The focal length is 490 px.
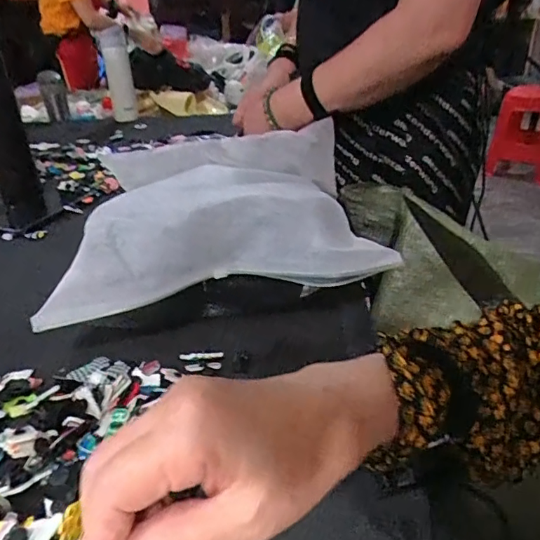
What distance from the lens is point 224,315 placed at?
51.4cm

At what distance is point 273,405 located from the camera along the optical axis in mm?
195

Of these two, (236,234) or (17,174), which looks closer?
(236,234)

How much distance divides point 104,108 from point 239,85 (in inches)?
25.07

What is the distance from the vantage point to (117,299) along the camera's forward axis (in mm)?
408

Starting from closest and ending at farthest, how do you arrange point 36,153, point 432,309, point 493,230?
point 432,309
point 36,153
point 493,230

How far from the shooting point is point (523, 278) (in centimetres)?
67.8

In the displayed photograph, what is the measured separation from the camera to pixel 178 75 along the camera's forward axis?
1810mm

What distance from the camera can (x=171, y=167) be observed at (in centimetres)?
62.7

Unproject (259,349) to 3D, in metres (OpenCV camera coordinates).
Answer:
(-0.010, 0.076, 0.467)

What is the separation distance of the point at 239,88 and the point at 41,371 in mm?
1814

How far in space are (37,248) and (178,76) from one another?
130.7 centimetres

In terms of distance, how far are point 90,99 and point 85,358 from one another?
2.13 m

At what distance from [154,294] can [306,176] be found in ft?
1.06

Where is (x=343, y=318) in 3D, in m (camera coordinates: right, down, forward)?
(0.077, 0.051, 0.513)

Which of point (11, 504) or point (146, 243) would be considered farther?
point (146, 243)

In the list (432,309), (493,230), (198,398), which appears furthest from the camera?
(493,230)

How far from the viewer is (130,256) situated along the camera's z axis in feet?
1.35

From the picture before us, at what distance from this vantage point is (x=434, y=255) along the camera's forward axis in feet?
2.18

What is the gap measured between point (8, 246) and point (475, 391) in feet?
2.15

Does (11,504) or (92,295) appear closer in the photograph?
(11,504)

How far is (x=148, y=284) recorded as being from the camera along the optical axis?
0.41m

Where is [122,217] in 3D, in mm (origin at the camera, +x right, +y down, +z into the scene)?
(-127, -46, 423)
